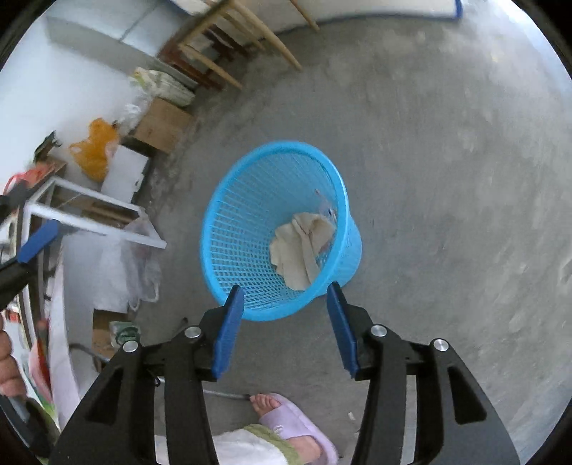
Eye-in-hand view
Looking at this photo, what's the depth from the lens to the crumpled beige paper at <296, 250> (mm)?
The crumpled beige paper at <296, 250> lies at roughly 420 millimeters from the camera.
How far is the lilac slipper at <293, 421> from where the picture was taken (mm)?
Along the camera's viewing axis, the lilac slipper at <293, 421> is 351 millimeters out.
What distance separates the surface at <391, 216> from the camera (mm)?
Seen from the camera, the surface at <391, 216> lies at a depth of 392 millimeters.
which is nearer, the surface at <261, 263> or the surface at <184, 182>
Of the surface at <261, 263> and the surface at <184, 182>, the one in front from the camera's view is the surface at <261, 263>.
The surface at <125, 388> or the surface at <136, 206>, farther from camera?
Looking at the surface at <125, 388> and the surface at <136, 206>, the one further back is the surface at <136, 206>.
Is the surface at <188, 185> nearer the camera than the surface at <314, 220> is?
No.
